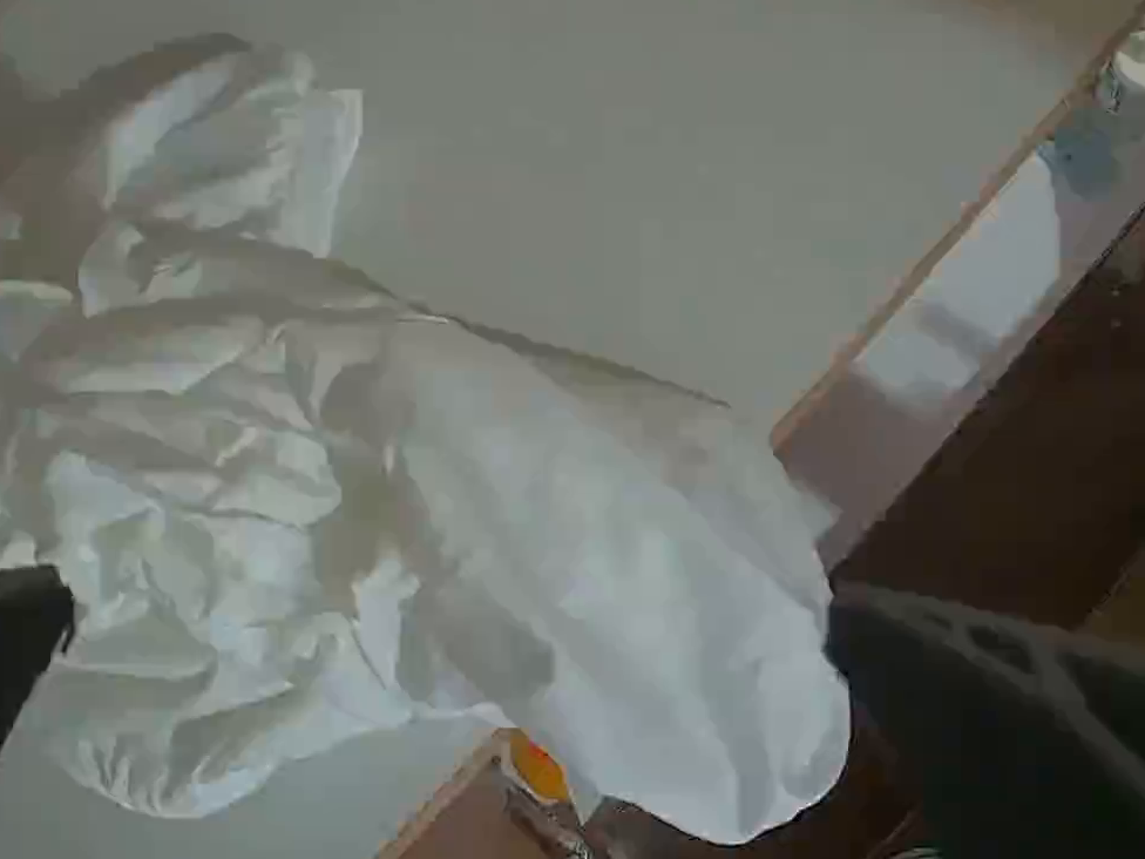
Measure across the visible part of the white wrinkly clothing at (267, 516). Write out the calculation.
Real span ≈ 15.0 cm
Endpoints: (58, 765), (440, 313)
Apparent span = √((440 − 58)² + (765 − 313)²) = 592 px
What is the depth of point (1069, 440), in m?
1.048
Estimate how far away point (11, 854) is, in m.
0.298
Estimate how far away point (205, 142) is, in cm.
33.3
